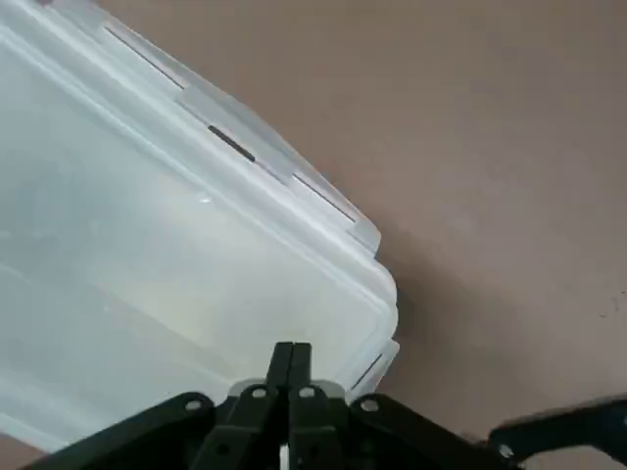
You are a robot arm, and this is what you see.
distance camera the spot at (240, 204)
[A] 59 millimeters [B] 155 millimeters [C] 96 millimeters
B
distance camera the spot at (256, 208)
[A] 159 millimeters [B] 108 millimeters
A
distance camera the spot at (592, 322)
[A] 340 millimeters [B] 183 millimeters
A
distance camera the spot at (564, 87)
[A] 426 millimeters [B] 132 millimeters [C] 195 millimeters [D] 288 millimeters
D
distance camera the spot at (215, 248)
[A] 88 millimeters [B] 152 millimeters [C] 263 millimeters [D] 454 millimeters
C
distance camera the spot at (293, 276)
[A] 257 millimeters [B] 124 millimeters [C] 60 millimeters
A
